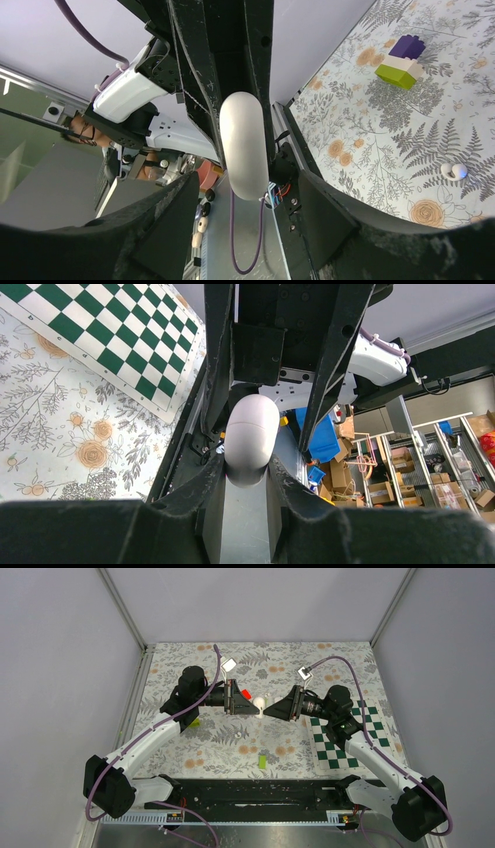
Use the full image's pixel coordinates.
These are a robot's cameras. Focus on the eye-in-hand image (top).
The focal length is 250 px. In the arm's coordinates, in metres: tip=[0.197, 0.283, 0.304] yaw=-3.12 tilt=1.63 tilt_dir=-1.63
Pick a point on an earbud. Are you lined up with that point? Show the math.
Earbud: pixel (455, 170)
Where the gripper would land, going straight down: (248, 174)
Error right in the picture ≈ 0.041 m
Error up in the picture ≈ 0.105 m
Picture right, in the arm's axes = (cos(yaw), sin(yaw)) = (cos(-3.12), sin(-3.12)) = (-1.000, -0.022)
Picture up, in the arm's axes = (-sin(yaw), cos(yaw)) = (0.022, -1.000)
Move = error right * picture right + error up * picture up = 0.041 * (-1.000, -0.022) + 0.105 * (0.022, -1.000) = (-0.039, -0.106) m
Goal = tip + move = (0.197, 0.283) + (-0.039, -0.106) = (0.158, 0.177) m
Length of the move = sqrt((-0.039)^2 + (-0.106)^2) = 0.113 m
Lined up (within 0.02 m)? 0.113 >= 0.02, so no
